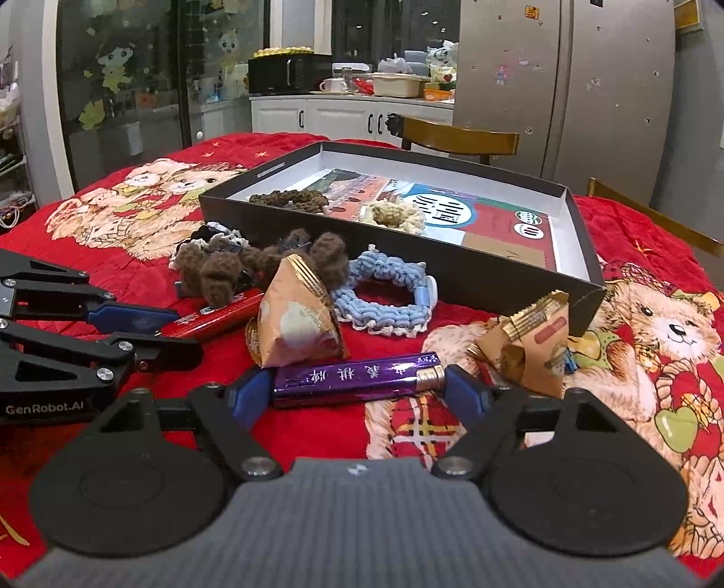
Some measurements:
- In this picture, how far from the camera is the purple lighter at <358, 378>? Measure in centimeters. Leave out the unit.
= 13.9
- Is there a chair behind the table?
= Yes, a wooden chair back shows behind the table.
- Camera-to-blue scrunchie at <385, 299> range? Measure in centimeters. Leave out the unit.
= 21.4
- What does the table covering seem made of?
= Quilted fabric
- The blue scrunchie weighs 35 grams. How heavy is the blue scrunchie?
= The blue scrunchie weighs 35 grams.
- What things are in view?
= There are scrunchies, gold snack packs, a purple tube, a red tube, a shallow black-and-white box, a red bear-print cloth, chairs, cabinets and black grippers.
